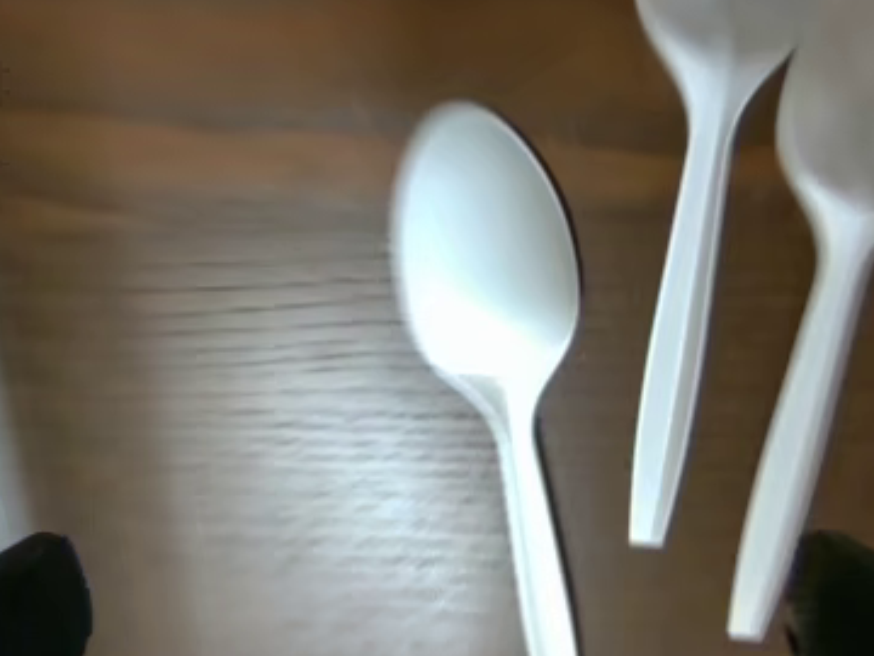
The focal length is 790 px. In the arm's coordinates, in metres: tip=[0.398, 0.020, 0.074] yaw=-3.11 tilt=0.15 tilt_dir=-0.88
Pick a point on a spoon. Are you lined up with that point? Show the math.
Spoon: at (486, 273)
Spot straight below the gripper: (459, 349)
Error right in the image ≈ 0.006 m
Error up in the image ≈ 0.018 m
Image right, in the arm's axes = (cos(yaw), sin(yaw)) = (cos(-3.11), sin(-3.11)) = (-1.000, -0.032)
Image up, in the arm's axes = (-sin(yaw), cos(yaw)) = (0.032, -1.000)
Move = error right · image right + error up · image up = 0.006 · (-1.000, -0.032) + 0.018 · (0.032, -1.000) = (-0.005, -0.018) m
Target = tip + move = (0.398, 0.020) + (-0.005, -0.018) = (0.393, 0.002) m
Length of the move = √((-0.005)² + (-0.018)²) = 0.019 m
Lined up (within 0.02 m)? 0.019 < 0.02, so yes
